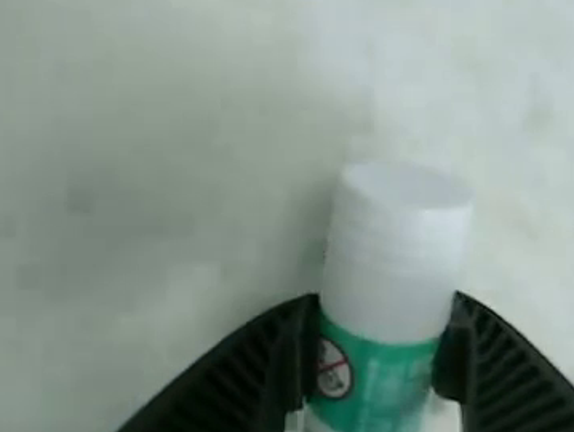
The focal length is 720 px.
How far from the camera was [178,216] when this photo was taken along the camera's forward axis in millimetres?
149

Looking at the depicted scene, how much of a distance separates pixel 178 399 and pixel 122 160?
5.6cm

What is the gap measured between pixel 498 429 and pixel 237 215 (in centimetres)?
6.9

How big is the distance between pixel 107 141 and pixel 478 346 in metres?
0.080

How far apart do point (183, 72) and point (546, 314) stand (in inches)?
3.37

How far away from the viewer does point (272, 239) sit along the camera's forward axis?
147 mm

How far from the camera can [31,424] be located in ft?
0.582

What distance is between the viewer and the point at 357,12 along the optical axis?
126mm

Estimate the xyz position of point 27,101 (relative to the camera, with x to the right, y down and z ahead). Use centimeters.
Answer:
(-4.8, -2.2, 14.6)

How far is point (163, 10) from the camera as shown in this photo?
0.133 metres

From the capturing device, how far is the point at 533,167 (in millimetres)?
131

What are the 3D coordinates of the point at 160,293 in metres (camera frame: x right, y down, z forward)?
(-0.026, 0.016, 0.157)

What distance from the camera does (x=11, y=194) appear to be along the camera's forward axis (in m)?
0.154

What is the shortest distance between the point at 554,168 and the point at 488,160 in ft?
0.041

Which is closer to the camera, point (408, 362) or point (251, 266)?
point (408, 362)

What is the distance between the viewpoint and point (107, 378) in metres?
0.168

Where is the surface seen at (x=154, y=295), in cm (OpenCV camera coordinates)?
(-2.8, 1.7, 15.8)

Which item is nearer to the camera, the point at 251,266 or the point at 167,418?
the point at 167,418

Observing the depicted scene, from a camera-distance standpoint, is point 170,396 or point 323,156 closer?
point 170,396

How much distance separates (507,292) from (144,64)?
83mm

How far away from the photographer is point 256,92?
136 millimetres
